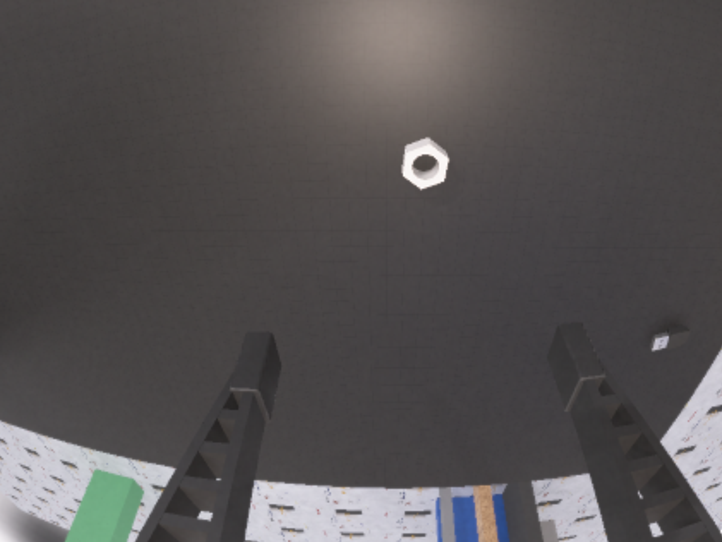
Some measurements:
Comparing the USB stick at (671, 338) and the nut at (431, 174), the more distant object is the USB stick.
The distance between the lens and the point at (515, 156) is 19.6 cm.
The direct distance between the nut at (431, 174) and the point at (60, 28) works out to 20.7 cm.
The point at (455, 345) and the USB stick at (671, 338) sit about 15.9 cm from each other.
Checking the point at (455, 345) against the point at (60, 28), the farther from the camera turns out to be the point at (455, 345).
